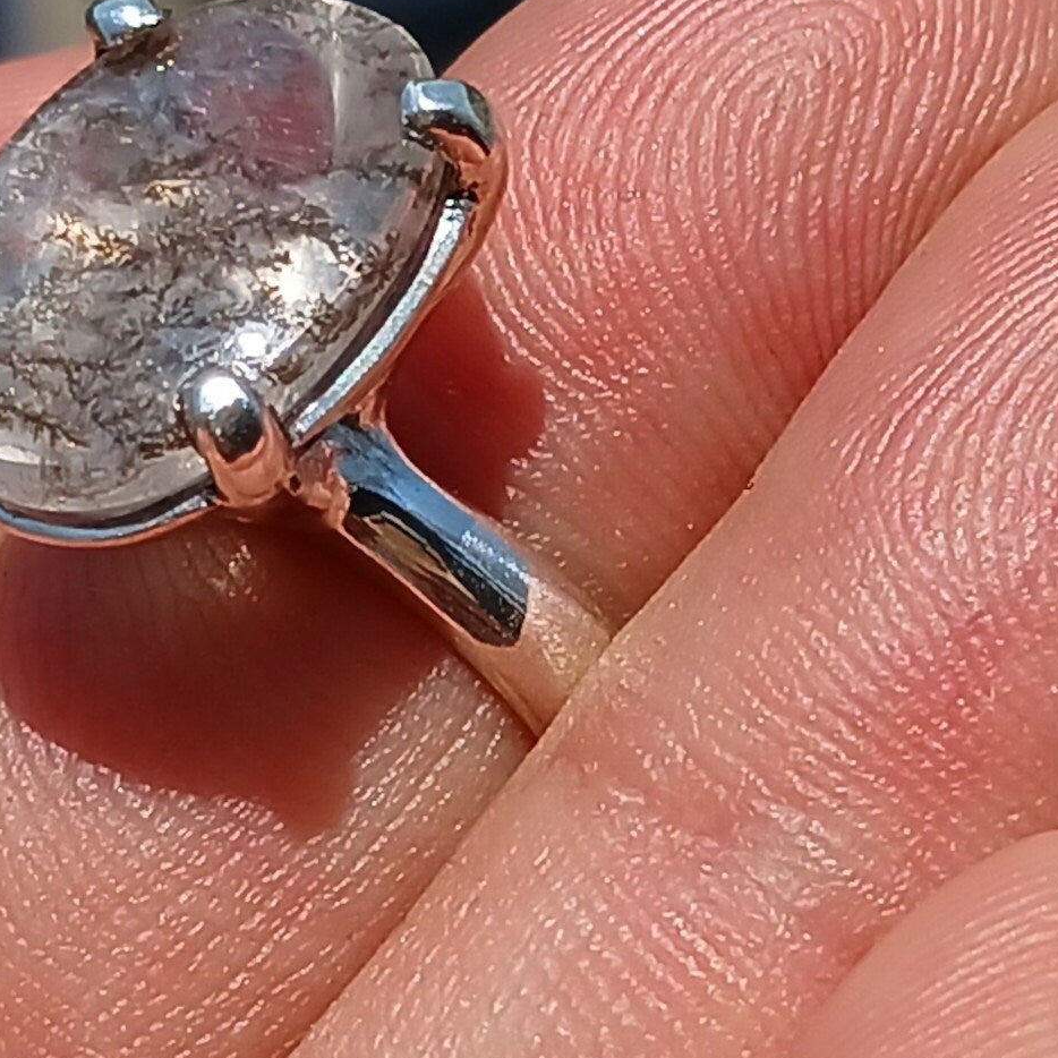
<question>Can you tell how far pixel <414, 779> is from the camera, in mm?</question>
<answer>90 millimetres</answer>
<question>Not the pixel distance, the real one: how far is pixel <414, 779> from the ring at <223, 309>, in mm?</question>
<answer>13 millimetres</answer>
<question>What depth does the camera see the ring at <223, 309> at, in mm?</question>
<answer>89 millimetres</answer>
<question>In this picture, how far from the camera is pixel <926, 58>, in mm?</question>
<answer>90 millimetres</answer>
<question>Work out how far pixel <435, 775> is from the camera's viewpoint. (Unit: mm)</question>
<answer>90 millimetres</answer>
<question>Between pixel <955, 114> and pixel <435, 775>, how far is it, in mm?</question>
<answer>22 millimetres</answer>
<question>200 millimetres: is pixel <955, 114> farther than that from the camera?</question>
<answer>no</answer>
